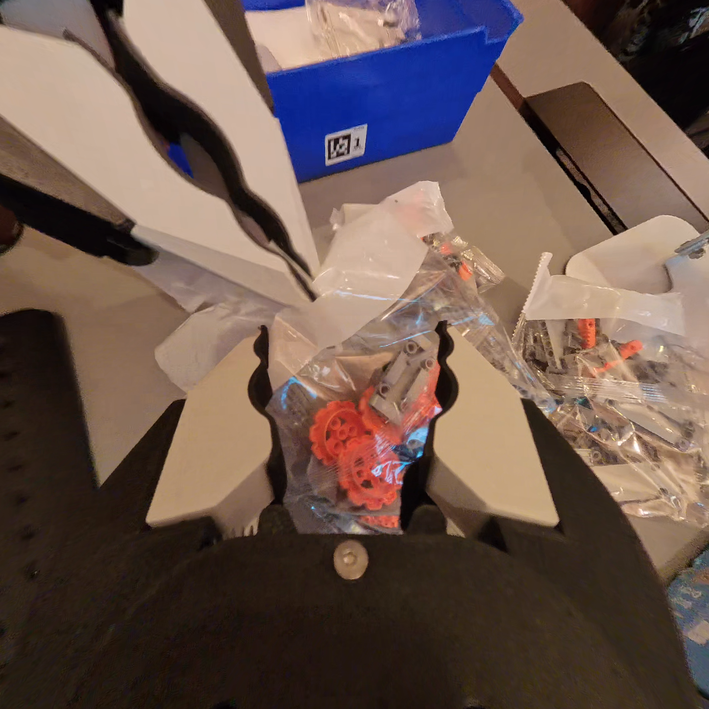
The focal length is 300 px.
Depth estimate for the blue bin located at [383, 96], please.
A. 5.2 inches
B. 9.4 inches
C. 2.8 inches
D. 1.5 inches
B
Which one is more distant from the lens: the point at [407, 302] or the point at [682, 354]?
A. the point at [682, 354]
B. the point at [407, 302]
A
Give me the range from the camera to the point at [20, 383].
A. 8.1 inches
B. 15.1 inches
A
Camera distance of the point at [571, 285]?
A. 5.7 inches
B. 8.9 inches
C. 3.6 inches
B
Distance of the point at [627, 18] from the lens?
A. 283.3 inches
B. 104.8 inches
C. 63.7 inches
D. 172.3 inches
C
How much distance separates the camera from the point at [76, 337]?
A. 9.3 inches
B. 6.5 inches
A
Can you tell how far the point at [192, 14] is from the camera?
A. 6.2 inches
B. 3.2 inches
B
